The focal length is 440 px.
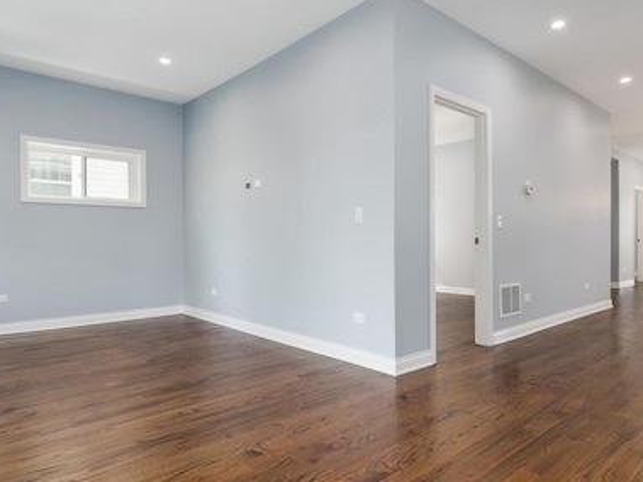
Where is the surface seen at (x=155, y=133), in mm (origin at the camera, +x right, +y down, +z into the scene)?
(-2097, -1370, 6015)

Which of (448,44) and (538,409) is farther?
(448,44)

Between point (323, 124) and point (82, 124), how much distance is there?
3.26 metres

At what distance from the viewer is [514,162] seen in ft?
14.1

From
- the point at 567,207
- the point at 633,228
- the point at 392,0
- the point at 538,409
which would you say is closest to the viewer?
the point at 538,409

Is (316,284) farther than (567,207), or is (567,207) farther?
(567,207)

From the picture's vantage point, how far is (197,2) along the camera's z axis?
360cm

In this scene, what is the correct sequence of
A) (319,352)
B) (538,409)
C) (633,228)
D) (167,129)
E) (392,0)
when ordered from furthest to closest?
(633,228)
(167,129)
(319,352)
(392,0)
(538,409)

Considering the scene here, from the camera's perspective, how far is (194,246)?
19.4ft

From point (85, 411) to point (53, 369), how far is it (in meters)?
1.14

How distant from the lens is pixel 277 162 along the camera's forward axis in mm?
4360

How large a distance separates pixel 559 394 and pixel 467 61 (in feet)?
9.09

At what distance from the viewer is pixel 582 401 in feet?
8.00

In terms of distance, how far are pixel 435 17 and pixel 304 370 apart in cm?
292

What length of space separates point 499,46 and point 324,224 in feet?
7.86

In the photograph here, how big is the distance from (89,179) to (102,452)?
4.32 meters

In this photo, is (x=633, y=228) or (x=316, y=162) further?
(x=633, y=228)

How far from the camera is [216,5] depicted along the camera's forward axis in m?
3.62

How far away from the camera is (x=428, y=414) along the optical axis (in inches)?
92.4

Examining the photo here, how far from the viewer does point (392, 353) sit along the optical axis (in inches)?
123

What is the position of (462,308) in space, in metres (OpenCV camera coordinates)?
(2.07, 0.98, 6.23)

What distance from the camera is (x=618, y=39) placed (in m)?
3.87

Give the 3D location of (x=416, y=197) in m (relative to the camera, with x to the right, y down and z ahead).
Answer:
(0.73, -0.32, 3.30)
